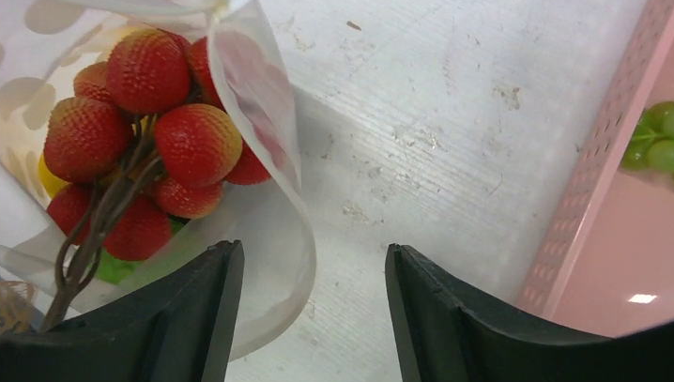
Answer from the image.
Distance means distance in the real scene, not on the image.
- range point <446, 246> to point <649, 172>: 13.4 cm
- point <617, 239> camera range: 26.5 cm
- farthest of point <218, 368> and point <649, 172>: Point <649, 172>
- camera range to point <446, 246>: 28.7 cm
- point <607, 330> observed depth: 26.3 cm
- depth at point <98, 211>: 17.0 cm
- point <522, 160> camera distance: 28.1 cm
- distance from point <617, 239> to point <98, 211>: 29.9 cm
